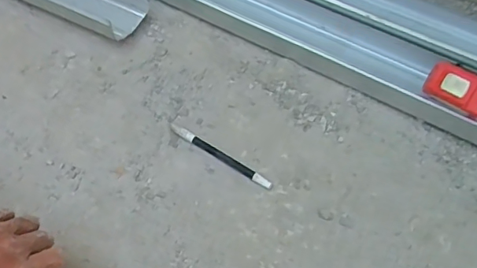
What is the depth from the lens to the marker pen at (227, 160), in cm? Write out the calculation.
Edges: (170, 124), (271, 187)
Physical size across the view ≈ 13.9 cm
Apparent size = sqrt((271 - 170)^2 + (187 - 124)^2) = 119 px
Focal length ≈ 500 px
Depth = focal length * physical size / apparent size = 500 * 13.9 / 119 = 58.4 cm
